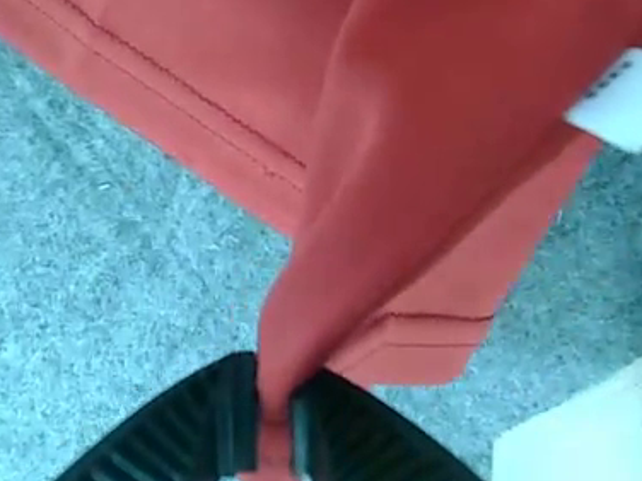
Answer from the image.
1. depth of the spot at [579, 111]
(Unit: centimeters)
15 cm
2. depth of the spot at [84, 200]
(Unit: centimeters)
23 cm
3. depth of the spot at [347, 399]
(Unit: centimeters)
12 cm
